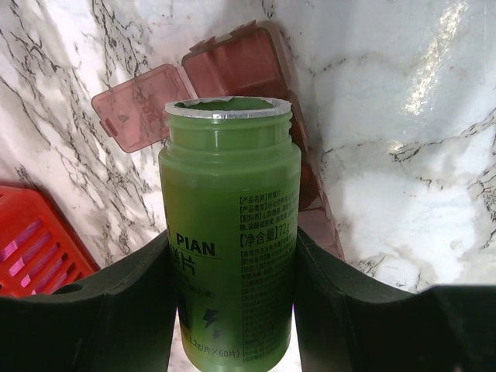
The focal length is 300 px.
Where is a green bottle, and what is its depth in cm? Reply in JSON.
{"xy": [229, 159], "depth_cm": 8.5}
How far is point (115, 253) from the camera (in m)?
0.28
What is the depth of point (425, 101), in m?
0.13
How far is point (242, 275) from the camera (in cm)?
9.8
